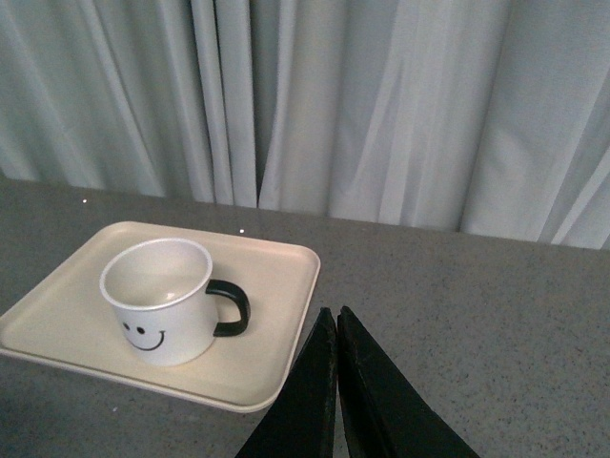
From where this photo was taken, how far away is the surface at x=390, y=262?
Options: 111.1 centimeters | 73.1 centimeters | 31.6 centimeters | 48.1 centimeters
48.1 centimeters
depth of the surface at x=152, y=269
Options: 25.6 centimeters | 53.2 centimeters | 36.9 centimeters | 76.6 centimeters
36.9 centimeters
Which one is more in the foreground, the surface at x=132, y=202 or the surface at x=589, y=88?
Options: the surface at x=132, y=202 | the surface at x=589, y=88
the surface at x=589, y=88
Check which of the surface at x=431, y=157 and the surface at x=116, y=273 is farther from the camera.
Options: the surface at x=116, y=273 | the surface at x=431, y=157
the surface at x=431, y=157
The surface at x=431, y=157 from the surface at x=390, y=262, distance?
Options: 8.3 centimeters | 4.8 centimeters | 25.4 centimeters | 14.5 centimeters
14.5 centimeters
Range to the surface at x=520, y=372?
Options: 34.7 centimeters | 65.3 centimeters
34.7 centimeters
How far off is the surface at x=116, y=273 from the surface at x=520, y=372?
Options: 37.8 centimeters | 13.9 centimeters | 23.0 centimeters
37.8 centimeters
